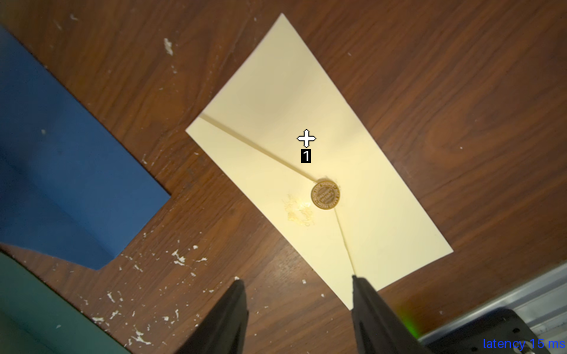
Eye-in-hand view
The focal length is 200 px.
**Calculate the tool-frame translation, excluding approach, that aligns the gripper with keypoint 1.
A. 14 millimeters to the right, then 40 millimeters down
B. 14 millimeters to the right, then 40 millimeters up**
B.

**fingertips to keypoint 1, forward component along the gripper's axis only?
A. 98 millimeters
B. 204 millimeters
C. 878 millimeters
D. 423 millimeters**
A.

